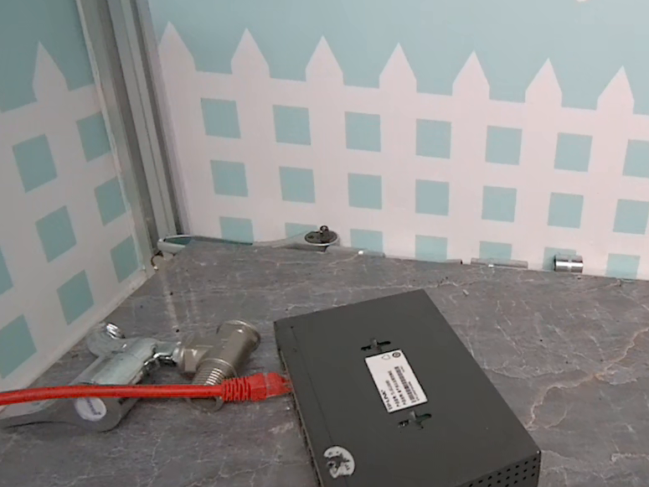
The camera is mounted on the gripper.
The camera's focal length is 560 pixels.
Q: What depth does the camera see the surface at column 5, row 44 at?
(A) 5.1 inches (B) 30.8 inches (C) 16.9 inches (D) 9.3 inches
A: C
Q: For this photo, is the surface at column 279, row 427 or the surface at column 528, row 84 closer to the camera?
(A) the surface at column 528, row 84 (B) the surface at column 279, row 427
A: B
Q: Say which is more distant from the camera: the surface at column 596, row 309 or the surface at column 209, row 7.
(A) the surface at column 209, row 7 (B) the surface at column 596, row 309
A: A
Q: I want to know how far the surface at column 0, row 2 is from the camera.
(A) 16.7 inches (B) 8.1 inches
A: A
Q: Give me the range from the camera to the surface at column 326, row 251.
(A) 20.1 inches (B) 9.9 inches
A: A
